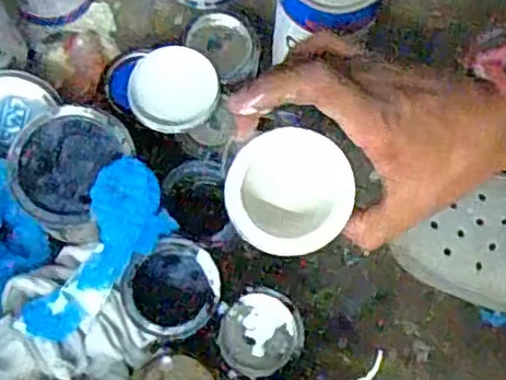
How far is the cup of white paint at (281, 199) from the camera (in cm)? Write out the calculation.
Endpoints: (223, 191), (355, 191)
Actual size ≈ 8.2 cm
Apparent size = 355 - 223 = 132 px
Focal length ≈ 690 px
Distance from the camera = focal length × actual size / apparent size = 690 × 8.2 / 132 = 42.9 cm
